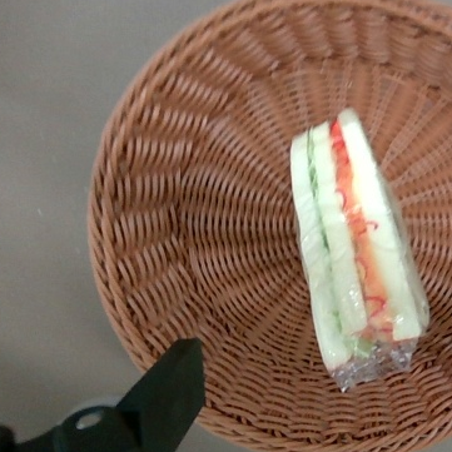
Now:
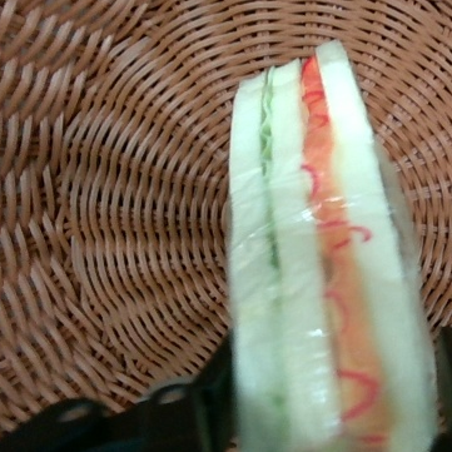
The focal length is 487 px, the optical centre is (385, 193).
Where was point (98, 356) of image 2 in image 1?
[212, 325]
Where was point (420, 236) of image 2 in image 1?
[416, 226]
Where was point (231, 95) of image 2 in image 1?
[286, 147]
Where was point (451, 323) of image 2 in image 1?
[443, 284]
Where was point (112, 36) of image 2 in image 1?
[207, 117]
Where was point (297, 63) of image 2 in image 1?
[327, 124]
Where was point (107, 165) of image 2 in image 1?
[209, 199]
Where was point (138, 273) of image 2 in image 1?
[234, 268]
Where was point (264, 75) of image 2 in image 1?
[307, 133]
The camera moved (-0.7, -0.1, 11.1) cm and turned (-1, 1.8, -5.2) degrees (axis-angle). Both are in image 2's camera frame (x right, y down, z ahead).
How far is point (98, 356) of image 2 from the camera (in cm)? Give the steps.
Match in image 1: (212, 325)
Lens distortion: small
Without the rotation = (212, 325) rotated by (1, -1.8, 5.2) degrees = (184, 300)
Disparity in x = 184 - 98 = 86 px
Pixels from centre = 184 - 385 = -201 px
Depth = (focal length × move right - pixels from centre × move ahead) / disparity = (487 × (-0.7) - (-201) × 11.1) / 86 = (-340.9 - (-2231.1)) / 86 = 1890.2 / 86 = 22.0 cm
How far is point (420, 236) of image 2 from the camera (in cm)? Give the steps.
Match in image 1: (416, 226)
Lens distortion: small
Without the rotation = (416, 226) rotated by (1, -1.8, 5.2) degrees = (398, 219)
Disparity in x = 398 - 420 = -22 px
Pixels from centre = 398 - 385 = 13 px
Depth = (focal length × move right - pixels from centre × move ahead) / disparity = (487 × (-0.7) - 13 × 11.1) / (-22) = (-340.9 - 144.3) / (-22) = -485.2 / (-22) = 22.1 cm
